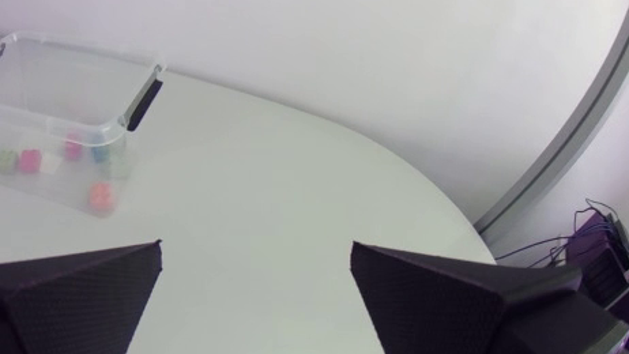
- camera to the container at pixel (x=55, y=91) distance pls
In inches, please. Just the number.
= 13.5
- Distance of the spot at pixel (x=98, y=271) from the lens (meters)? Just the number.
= 0.056
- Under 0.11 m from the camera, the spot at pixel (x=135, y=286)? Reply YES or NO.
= YES.
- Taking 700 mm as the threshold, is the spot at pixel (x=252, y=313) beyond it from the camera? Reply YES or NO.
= NO.
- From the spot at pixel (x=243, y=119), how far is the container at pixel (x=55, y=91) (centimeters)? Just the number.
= 36.2
